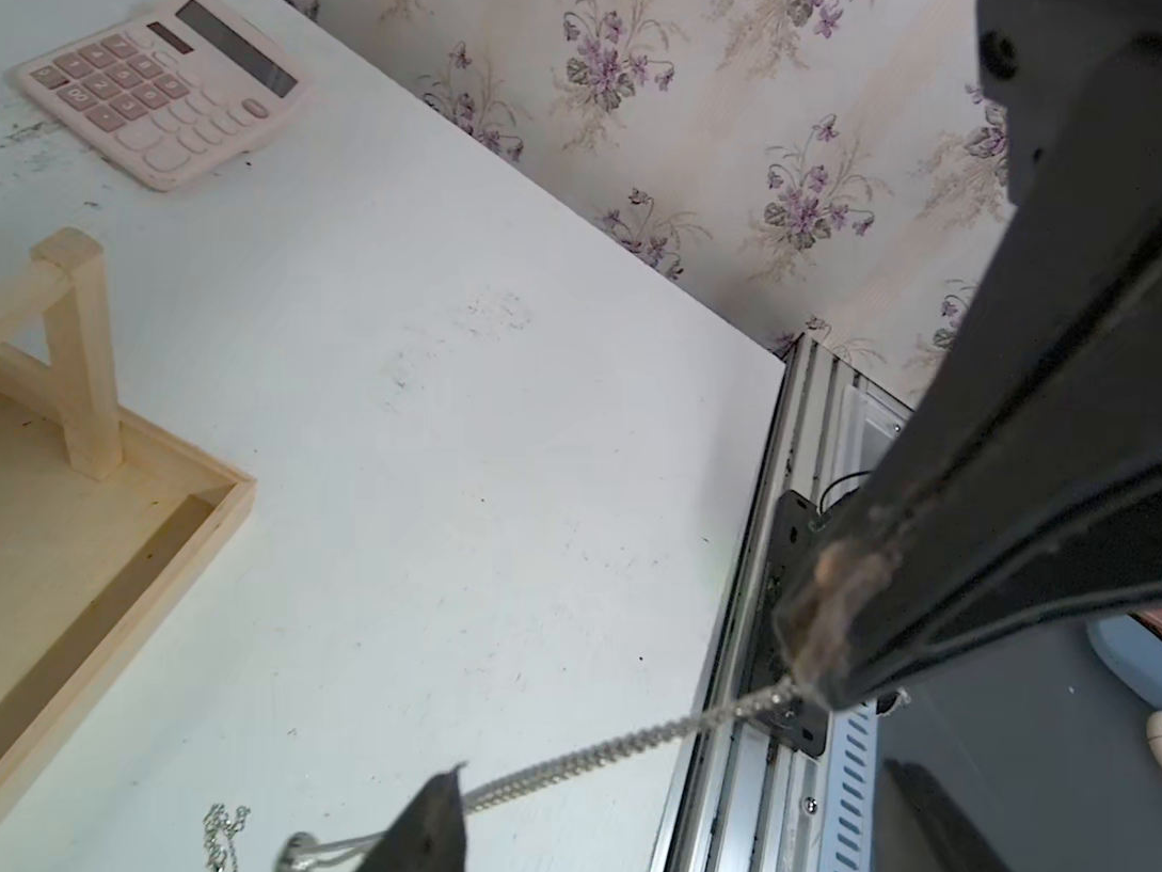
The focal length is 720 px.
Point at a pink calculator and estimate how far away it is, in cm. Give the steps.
Location: (180, 90)
Edges: (80, 135), (275, 42)
Span in the image = √((275 − 80)² + (135 − 42)²) = 216 px
True span ≈ 14.9 cm
Depth = focal length × true span / span in the image = 720 × 14.9 / 216 = 49.7 cm
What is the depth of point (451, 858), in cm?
8.9
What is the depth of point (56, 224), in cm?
44.0
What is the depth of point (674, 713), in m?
0.468
